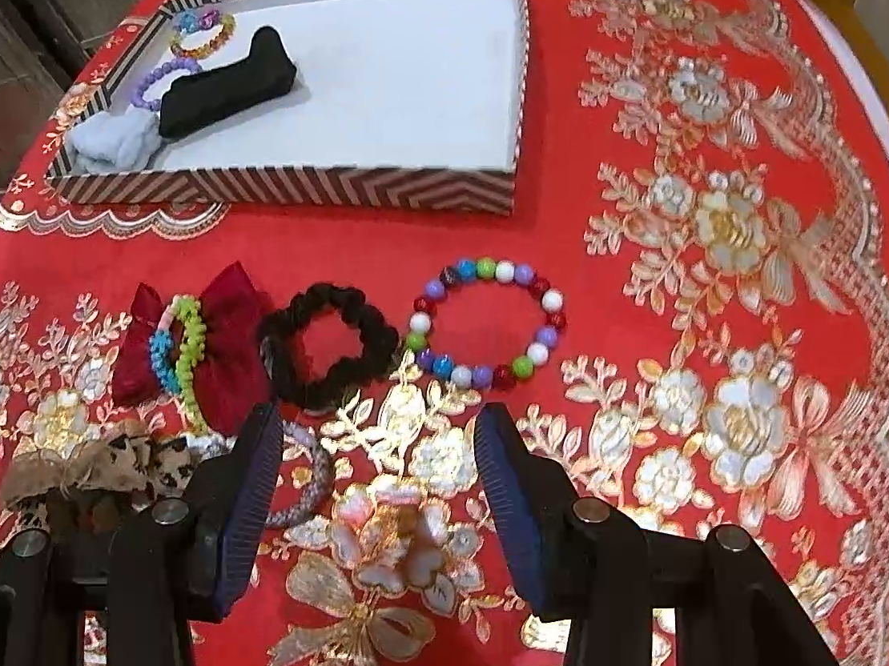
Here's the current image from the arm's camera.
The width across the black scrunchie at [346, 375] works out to 5.9 centimetres.
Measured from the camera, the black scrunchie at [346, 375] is 21.8 centimetres away.
